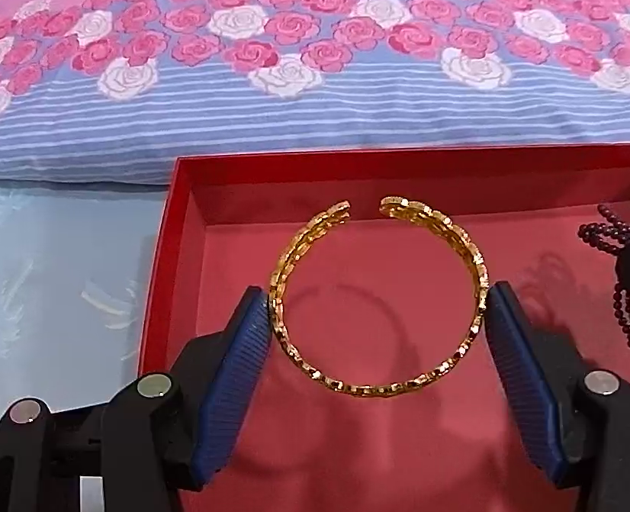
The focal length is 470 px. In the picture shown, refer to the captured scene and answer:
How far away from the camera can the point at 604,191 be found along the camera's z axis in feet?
0.697

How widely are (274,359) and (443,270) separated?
0.280 ft

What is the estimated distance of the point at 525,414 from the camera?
77 millimetres

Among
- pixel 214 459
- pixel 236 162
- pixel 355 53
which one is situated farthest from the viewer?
pixel 355 53

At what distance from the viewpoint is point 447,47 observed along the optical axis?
9.59 inches

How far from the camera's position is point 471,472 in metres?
0.166

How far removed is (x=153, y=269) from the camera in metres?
0.165

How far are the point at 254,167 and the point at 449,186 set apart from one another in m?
0.088

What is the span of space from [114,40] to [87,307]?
0.166 m

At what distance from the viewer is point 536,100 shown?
217 millimetres

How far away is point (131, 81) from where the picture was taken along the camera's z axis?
236mm

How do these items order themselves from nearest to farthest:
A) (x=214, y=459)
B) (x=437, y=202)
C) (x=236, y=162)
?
(x=214, y=459) → (x=236, y=162) → (x=437, y=202)

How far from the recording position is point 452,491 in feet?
0.537

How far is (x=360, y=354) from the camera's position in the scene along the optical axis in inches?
7.65

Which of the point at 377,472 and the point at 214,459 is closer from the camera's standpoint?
the point at 214,459

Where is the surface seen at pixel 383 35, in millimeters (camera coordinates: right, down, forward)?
(38, -128, 249)

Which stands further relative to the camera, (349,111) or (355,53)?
(355,53)

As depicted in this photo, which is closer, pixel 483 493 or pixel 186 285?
pixel 483 493

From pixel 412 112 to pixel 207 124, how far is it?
10.1cm

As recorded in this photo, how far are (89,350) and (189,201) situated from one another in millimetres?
87

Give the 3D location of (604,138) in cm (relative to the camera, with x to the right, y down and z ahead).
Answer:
(14.6, -5.5, 19.9)

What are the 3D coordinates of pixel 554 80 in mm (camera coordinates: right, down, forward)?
(135, -96, 225)

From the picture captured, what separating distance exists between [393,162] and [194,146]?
0.096 m
